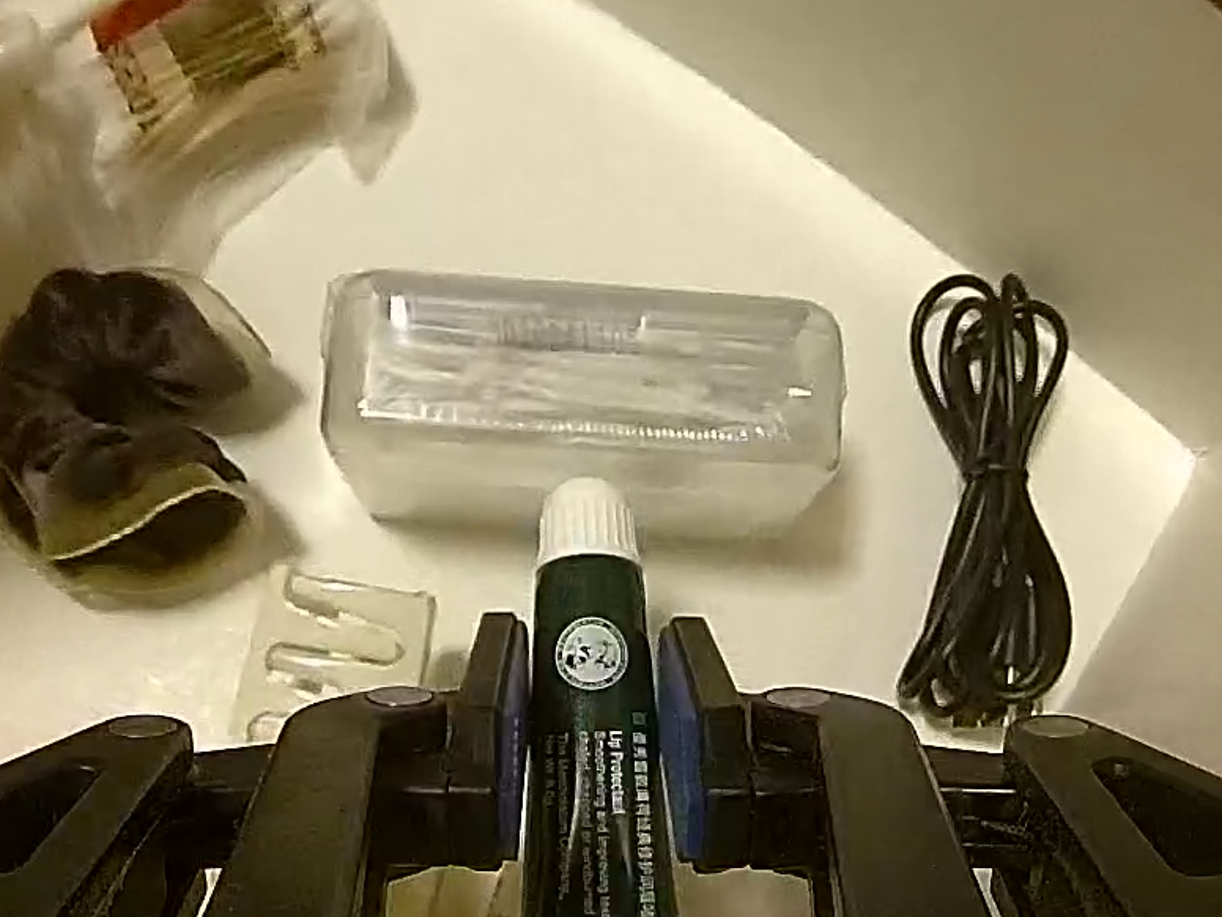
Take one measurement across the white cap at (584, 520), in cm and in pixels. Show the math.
True span ≈ 1.2 cm
Opposite edges: (538, 523), (633, 518)
Span in pixels = √((633 - 538)² + (523 - 518)²) = 95 px
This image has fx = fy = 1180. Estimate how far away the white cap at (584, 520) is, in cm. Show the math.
Depth = focal length × true span / span in pixels = 1180 × 1.2 / 95 = 14.9 cm
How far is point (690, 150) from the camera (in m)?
0.269
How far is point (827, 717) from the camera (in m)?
0.091
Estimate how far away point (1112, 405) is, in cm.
25.1
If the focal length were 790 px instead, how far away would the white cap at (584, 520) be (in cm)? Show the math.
Depth = focal length × true span / span in pixels = 790 × 1.2 / 95 = 10.0 cm
